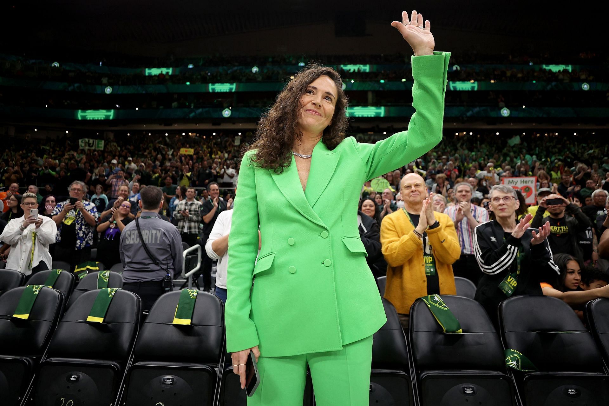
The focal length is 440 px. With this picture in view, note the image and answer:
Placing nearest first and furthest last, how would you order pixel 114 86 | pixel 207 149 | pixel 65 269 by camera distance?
pixel 65 269, pixel 207 149, pixel 114 86

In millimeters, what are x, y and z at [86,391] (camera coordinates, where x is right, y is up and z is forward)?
(-1242, -1073, 2512)

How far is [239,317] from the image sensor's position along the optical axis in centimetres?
127

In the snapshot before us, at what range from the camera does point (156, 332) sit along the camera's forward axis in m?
2.68

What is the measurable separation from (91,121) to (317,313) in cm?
2733

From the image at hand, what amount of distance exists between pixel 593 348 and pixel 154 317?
2.59 metres

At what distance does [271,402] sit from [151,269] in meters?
2.64

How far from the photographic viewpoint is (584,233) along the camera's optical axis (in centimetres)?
477

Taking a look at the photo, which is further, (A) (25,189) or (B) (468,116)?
(B) (468,116)

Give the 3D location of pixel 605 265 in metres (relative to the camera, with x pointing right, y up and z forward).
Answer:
(3.01, -0.63, 4.40)

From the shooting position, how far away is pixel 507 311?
8.73 feet

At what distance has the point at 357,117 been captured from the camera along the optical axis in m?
23.5

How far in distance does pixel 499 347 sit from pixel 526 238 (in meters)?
0.80

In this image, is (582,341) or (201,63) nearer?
(582,341)

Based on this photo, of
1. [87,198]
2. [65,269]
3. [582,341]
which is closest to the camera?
[582,341]

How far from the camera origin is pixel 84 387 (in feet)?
8.26

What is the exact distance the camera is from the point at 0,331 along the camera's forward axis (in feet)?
9.05

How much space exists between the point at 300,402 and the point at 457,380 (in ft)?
4.94

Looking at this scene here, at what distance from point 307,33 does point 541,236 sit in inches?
1047

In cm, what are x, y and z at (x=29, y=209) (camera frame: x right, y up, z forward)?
(-305, -7, 489)

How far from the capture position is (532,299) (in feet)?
8.74

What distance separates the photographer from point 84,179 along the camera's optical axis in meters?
10.7

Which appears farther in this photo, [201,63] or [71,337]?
[201,63]
